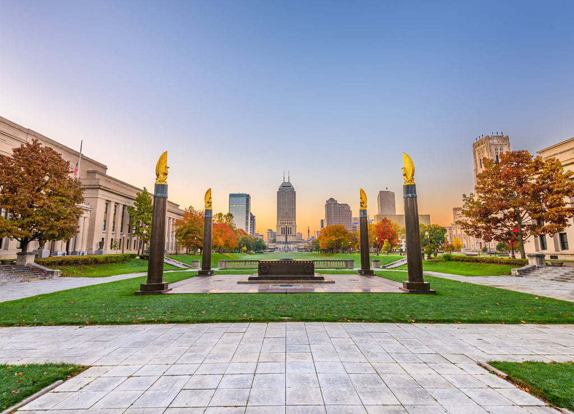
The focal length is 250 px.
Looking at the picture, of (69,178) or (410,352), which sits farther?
(69,178)

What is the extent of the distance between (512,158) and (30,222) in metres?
47.3

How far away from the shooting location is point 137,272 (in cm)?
2627

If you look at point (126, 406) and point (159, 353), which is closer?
point (126, 406)

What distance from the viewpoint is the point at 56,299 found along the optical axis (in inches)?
458

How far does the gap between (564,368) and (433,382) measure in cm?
272

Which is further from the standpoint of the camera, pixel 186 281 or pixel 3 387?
pixel 186 281

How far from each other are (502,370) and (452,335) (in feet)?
7.31

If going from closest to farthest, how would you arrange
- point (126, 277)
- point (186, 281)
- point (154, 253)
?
point (154, 253) < point (186, 281) < point (126, 277)

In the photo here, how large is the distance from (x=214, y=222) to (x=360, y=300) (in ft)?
172

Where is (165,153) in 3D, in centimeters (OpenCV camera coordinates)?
(-692, -308, 1432)

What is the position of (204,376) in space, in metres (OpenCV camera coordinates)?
(-1.47, 3.02, 4.48)

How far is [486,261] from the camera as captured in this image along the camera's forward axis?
28297mm

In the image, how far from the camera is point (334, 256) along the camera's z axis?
65812 mm

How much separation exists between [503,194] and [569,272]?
9.24 metres

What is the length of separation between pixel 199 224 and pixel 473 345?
4740 centimetres

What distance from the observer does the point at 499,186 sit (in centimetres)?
2691

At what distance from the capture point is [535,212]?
2464 centimetres

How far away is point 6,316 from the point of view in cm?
871

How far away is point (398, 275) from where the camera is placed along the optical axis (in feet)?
70.2

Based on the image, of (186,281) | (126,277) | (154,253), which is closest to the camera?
(154,253)

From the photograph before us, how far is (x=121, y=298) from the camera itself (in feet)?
38.5

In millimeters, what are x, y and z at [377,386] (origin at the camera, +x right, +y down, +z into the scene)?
(1471, 2927, 4082)
